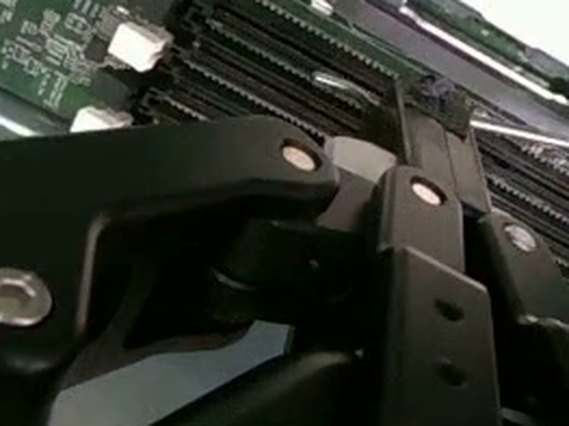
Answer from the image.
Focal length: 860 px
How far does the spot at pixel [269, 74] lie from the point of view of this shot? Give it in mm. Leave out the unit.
173
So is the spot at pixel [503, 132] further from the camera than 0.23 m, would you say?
No
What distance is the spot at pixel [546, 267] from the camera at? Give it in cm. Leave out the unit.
12.0
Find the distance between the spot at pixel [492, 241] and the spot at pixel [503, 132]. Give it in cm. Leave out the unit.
6.5
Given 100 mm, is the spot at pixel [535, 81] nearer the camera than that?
No
